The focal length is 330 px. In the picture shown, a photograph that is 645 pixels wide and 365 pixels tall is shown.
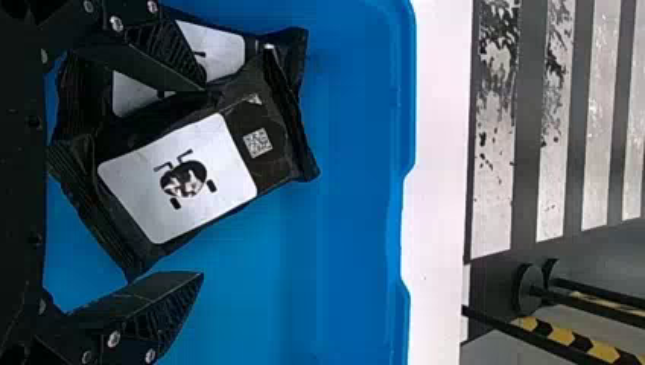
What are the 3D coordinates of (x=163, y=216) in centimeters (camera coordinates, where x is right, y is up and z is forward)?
(-8.9, -2.0, 18.4)

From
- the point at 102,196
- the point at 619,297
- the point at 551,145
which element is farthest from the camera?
the point at 551,145

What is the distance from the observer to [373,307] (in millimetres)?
236

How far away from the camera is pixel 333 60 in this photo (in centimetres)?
25.7

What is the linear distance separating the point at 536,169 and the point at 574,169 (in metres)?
0.59

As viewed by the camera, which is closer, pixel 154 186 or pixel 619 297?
pixel 154 186

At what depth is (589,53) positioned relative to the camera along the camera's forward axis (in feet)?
8.02

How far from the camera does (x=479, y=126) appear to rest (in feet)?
5.59

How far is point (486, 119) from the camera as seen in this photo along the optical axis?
5.698 ft

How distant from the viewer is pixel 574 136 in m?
2.37

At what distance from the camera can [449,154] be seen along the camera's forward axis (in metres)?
0.37

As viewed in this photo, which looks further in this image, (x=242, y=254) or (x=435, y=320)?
(x=435, y=320)

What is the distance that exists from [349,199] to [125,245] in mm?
148

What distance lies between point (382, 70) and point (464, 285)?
175.6cm

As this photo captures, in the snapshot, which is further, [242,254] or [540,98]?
[540,98]

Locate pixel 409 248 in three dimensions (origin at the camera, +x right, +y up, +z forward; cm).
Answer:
(9.0, -7.0, 33.9)

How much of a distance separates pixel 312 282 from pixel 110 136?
0.18 m

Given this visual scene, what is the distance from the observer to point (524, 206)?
2.02 m

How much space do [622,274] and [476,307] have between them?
2449mm

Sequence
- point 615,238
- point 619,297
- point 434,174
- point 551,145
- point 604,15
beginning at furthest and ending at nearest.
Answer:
point 615,238 → point 604,15 → point 551,145 → point 619,297 → point 434,174

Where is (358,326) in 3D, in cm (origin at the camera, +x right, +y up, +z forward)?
(2.7, -10.9, 24.6)

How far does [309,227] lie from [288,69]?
12.3cm

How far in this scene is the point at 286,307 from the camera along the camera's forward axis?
262mm
